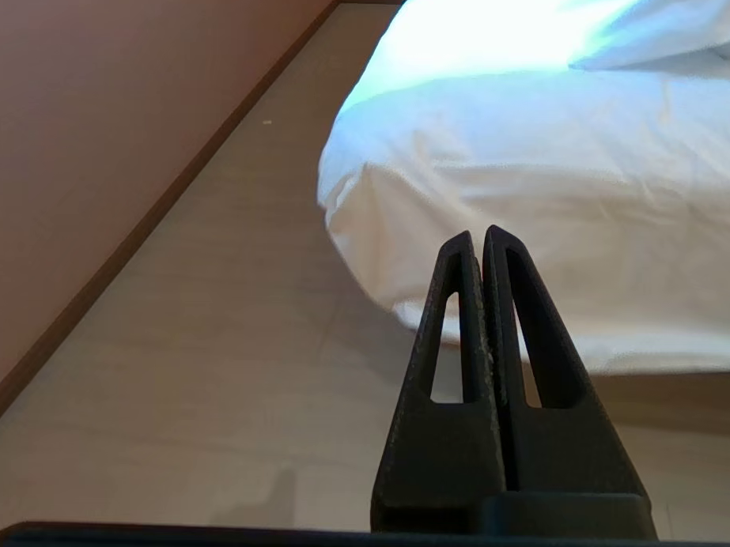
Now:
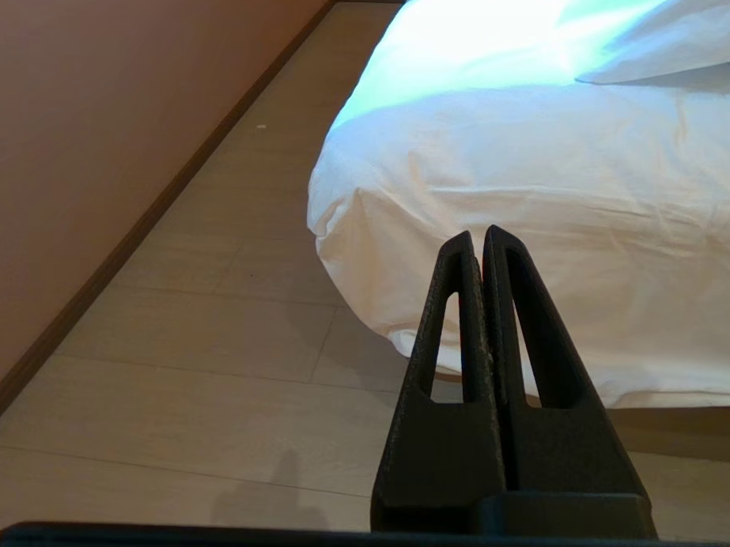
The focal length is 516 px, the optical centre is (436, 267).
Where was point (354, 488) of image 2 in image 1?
[360, 460]
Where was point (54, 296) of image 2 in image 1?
[70, 281]
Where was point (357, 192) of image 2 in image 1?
[366, 166]
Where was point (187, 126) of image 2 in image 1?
[196, 121]
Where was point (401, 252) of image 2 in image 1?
[406, 224]
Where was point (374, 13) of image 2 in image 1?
[376, 15]
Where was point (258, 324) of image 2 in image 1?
[266, 308]
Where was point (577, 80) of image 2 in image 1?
[571, 66]
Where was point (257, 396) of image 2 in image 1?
[266, 375]
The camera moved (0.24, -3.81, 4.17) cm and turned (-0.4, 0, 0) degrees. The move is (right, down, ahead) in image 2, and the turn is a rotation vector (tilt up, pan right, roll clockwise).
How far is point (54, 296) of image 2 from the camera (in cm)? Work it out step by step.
In image 1: (70, 281)
Lens distortion: too large to triangulate
Depth by eye ≈ 107.2 cm
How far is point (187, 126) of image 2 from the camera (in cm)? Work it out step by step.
In image 1: (196, 121)
Lens distortion: small
Corrected for the turn = (196, 121) rotated by (0.4, 0, 0) degrees = (196, 117)
Disparity in x = 196 - 187 = 9 px, too small to triangulate
Depth by eye ≈ 146.3 cm
